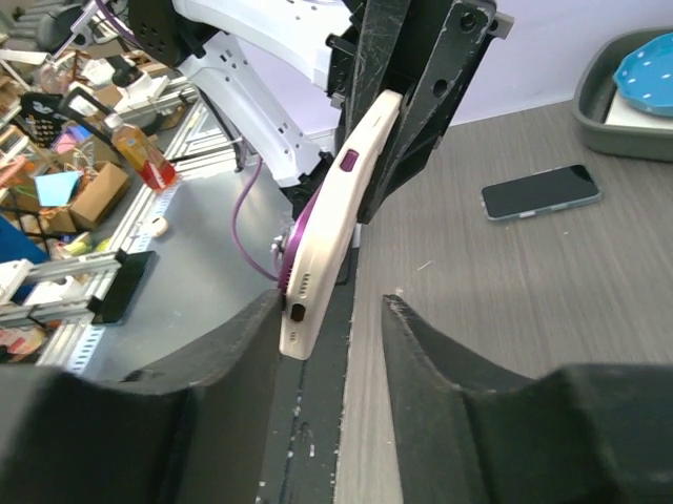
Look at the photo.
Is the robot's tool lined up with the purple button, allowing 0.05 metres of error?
Yes
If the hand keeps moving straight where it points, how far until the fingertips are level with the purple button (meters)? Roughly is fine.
0.05 metres
